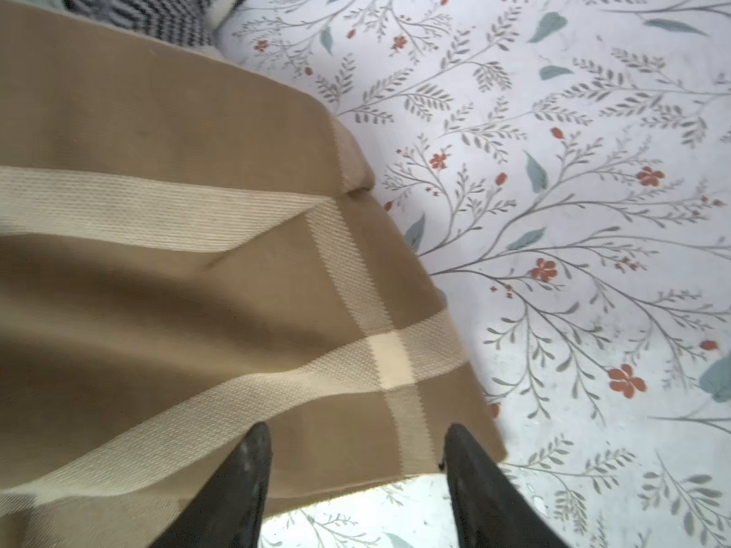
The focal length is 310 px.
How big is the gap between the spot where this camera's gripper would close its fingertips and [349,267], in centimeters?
10.6

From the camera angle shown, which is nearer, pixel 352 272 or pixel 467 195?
pixel 352 272

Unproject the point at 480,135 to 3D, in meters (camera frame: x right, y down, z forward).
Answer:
(0.089, -0.100, 0.238)

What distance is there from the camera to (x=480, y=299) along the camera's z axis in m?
0.22

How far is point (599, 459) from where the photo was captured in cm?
18.8

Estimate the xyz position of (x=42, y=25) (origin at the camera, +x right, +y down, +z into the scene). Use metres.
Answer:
(-0.134, -0.096, 0.122)

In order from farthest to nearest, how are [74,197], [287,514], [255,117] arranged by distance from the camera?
[287,514], [255,117], [74,197]

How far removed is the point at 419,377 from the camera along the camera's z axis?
7.44 inches

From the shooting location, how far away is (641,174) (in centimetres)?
21.1

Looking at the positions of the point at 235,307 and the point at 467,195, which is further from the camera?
the point at 467,195

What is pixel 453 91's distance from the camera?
249 mm

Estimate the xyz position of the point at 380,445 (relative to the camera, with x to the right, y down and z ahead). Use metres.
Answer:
(0.009, 0.100, 0.194)

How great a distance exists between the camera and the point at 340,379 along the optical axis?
0.19 meters

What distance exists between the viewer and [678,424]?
18.3 centimetres

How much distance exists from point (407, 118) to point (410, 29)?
83 mm

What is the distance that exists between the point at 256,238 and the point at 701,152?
293mm

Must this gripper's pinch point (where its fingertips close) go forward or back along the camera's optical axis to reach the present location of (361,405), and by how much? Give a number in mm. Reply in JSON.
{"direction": "forward", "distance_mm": 97}

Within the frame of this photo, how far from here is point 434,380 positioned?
18.9cm

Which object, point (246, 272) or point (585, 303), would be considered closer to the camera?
point (246, 272)

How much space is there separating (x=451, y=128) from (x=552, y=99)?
0.07m

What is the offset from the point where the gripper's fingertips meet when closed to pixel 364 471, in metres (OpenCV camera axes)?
(0.001, 0.066, 0.098)

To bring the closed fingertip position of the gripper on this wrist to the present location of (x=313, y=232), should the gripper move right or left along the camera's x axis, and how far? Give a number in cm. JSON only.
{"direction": "left", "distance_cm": 3.0}

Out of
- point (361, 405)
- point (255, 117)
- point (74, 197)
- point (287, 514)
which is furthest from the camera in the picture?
point (287, 514)

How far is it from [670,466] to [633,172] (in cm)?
17.0

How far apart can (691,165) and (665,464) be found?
0.18 meters

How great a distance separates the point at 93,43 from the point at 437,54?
0.23 m

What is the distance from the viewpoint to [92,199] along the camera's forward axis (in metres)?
0.14
